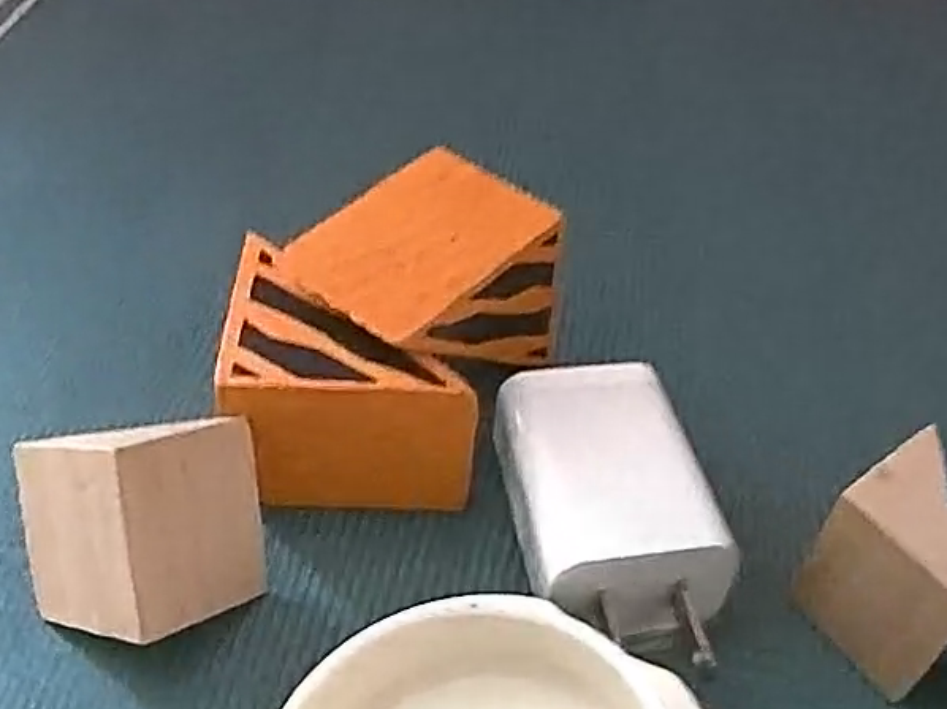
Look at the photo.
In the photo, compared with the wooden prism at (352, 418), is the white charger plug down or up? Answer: down
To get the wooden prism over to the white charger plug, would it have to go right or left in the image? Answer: right
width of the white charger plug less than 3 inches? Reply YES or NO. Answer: YES
